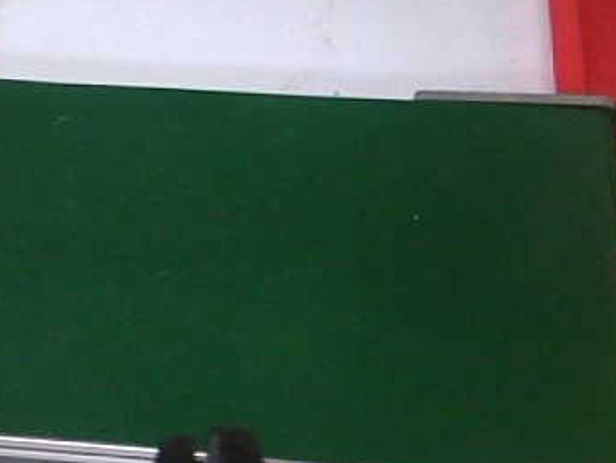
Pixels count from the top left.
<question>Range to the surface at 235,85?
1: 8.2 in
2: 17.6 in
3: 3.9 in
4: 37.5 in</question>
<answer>2: 17.6 in</answer>
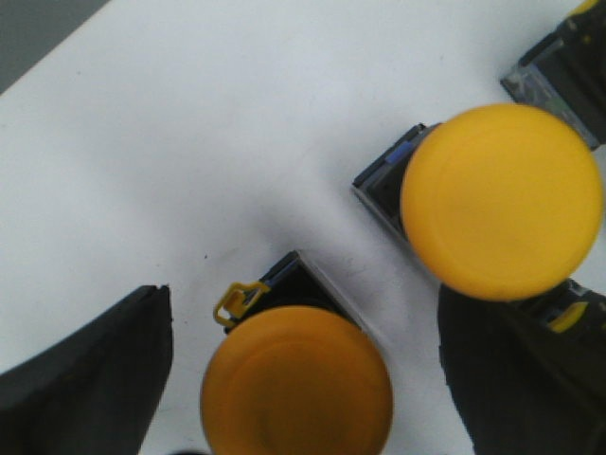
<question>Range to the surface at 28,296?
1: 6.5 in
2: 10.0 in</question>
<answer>1: 6.5 in</answer>
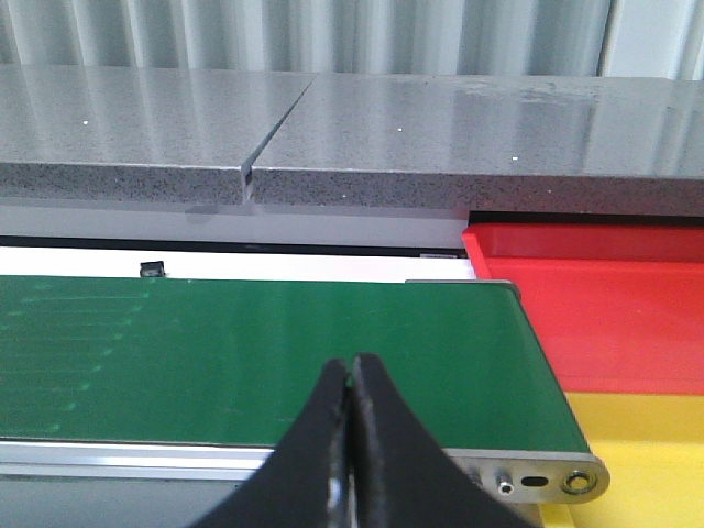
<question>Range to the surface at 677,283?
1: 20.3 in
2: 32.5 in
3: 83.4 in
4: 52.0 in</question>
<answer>1: 20.3 in</answer>
